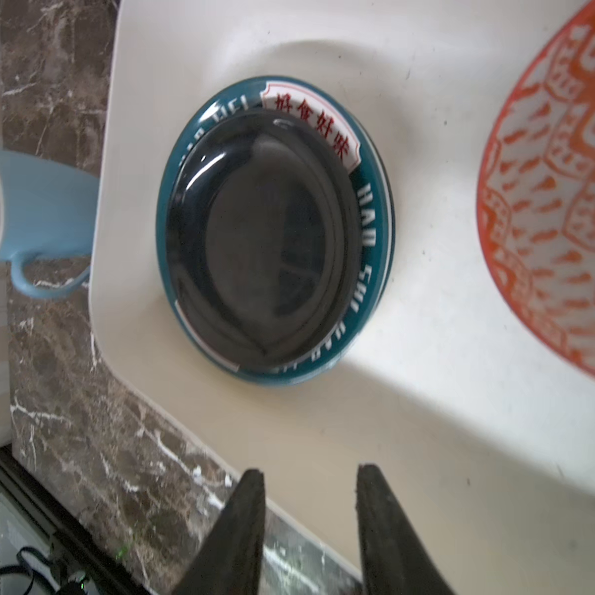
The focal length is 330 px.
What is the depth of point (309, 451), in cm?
21.6
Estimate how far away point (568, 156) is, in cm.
13.1
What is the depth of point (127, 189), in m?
0.234
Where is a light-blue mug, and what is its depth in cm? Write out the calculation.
Pixel: (26, 199)
Endpoints: (11, 278), (37, 157)
Size in the image = sqrt((37 - 11)**2 + (278 - 157)**2) = 124 px
Physical size ~ 9.3 cm
Depth = focal length * physical size / size in the image = 330 * 9.3 / 124 = 24.8 cm
